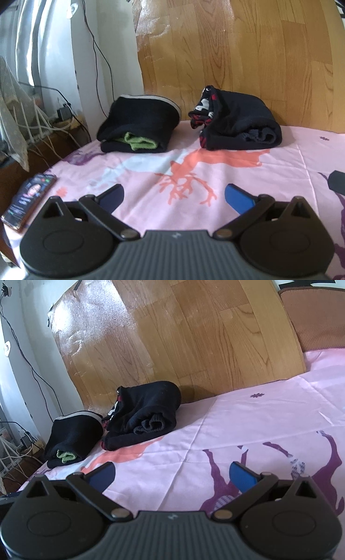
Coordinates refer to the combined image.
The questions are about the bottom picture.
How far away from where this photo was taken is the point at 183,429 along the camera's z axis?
0.315 metres

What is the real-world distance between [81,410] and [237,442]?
0.593 metres

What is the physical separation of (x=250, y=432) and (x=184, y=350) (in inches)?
10.83

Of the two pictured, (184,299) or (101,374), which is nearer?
(184,299)

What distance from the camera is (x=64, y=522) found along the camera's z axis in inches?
1.78

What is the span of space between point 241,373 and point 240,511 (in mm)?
383

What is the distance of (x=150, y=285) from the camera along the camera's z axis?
0.361 metres

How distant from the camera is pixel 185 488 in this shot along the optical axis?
0.181 metres

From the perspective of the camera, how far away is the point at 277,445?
179 mm

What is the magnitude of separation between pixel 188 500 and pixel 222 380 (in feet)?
1.053

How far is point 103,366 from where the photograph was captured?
1.662 ft

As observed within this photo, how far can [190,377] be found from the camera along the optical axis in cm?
43.3

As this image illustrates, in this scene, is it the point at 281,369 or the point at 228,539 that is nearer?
the point at 228,539

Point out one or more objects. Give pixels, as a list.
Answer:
- brown cushion (325, 316)

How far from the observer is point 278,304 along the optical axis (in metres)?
0.282

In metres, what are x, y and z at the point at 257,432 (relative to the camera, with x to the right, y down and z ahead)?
(0.117, 0.016, 0.220)

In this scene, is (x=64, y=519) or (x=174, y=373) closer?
(x=64, y=519)

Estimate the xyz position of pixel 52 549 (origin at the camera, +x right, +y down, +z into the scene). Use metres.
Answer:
(-0.038, 0.039, 0.032)
